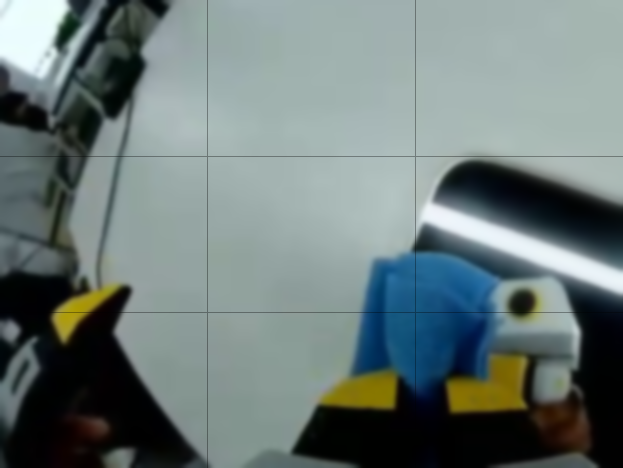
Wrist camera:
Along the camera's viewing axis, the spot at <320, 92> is 0.20 m out.
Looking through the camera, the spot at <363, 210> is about 0.16 m away.
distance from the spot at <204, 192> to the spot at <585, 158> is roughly 0.23 m
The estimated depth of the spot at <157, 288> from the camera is 0.26 m.
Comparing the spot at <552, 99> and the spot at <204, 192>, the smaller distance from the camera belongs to the spot at <552, 99>.
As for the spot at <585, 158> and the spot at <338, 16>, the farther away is the spot at <338, 16>.
